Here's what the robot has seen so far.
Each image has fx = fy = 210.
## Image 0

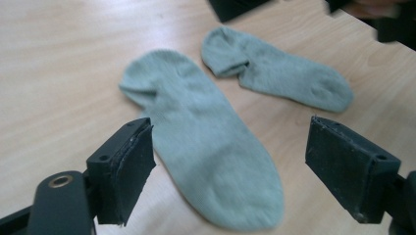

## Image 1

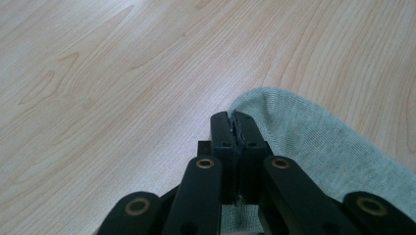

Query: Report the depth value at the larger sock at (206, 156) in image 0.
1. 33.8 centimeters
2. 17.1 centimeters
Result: 2
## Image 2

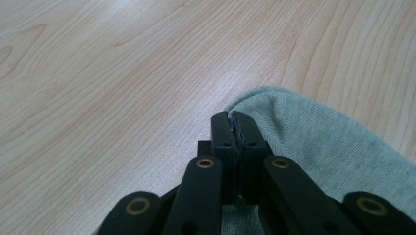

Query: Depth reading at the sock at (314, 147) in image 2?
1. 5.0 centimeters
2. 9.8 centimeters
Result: 2
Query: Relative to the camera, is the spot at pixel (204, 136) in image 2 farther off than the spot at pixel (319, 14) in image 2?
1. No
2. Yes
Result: 1
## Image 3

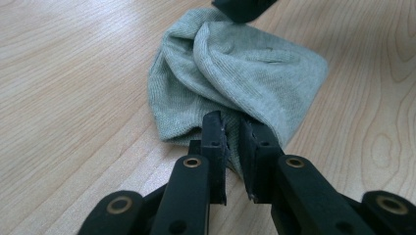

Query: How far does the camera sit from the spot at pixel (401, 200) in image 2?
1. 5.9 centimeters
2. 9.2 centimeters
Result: 2
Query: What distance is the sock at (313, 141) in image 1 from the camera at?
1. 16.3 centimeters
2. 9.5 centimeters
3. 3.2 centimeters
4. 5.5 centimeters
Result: 1
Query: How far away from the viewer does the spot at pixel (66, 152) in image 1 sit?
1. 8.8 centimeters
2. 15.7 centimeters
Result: 2
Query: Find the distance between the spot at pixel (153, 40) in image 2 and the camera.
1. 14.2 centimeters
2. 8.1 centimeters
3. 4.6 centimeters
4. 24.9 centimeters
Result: 1
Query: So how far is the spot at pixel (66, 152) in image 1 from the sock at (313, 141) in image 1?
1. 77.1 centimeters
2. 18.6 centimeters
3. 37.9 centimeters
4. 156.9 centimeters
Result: 2
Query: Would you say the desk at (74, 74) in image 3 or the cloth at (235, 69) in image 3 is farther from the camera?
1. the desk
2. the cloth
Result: 1
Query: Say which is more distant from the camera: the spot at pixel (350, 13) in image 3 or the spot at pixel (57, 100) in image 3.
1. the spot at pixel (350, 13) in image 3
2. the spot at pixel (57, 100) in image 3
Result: 1
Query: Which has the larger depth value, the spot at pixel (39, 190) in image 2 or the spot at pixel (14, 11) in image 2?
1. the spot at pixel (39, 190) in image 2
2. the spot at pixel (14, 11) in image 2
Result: 2
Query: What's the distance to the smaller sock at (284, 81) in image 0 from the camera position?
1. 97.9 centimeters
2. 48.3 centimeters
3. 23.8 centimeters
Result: 3
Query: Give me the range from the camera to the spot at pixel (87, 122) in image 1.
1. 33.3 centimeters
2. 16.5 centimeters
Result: 2
